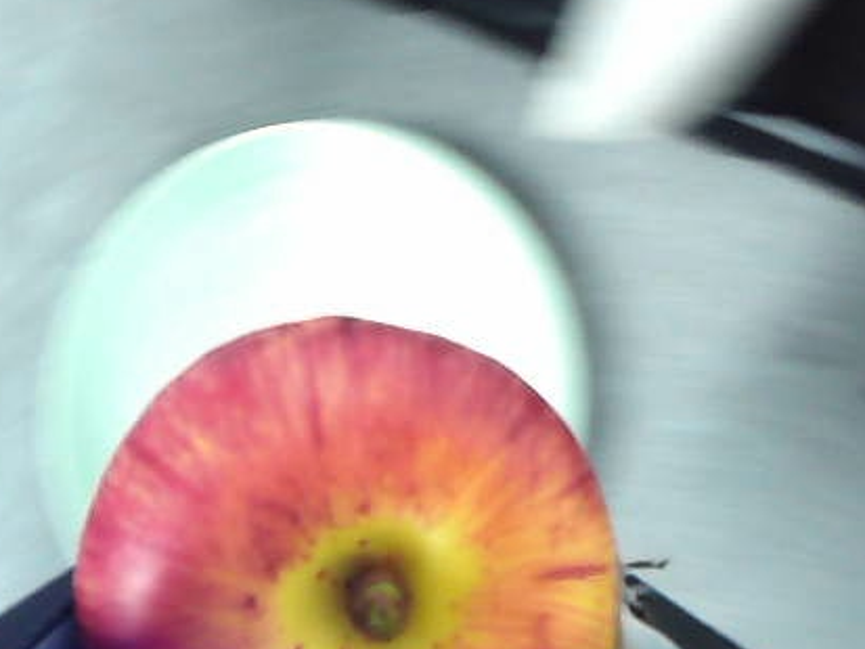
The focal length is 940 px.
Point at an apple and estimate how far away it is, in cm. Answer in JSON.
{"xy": [348, 583], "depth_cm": 11.7}
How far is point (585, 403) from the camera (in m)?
0.31
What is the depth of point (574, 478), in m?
0.12
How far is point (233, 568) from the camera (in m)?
0.12
